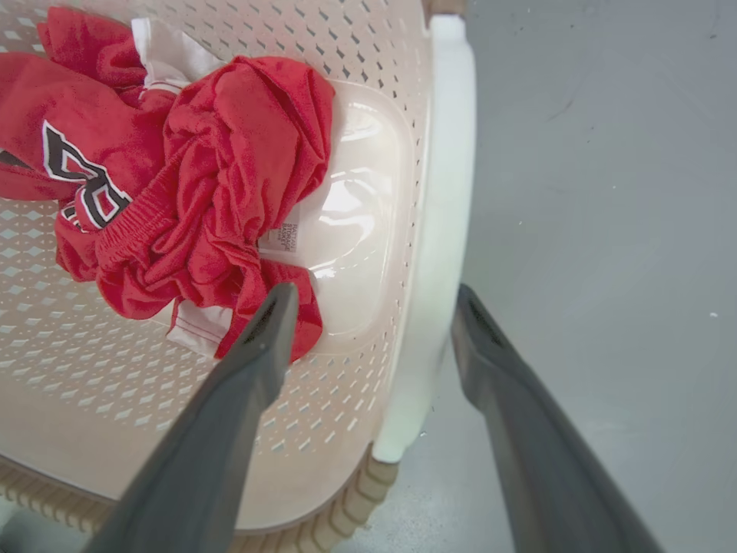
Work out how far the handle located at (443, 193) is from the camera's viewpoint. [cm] 9.2
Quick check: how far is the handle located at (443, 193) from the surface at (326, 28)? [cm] 15.5
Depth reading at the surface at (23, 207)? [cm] 24.8
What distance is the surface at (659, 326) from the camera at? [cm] 24.7
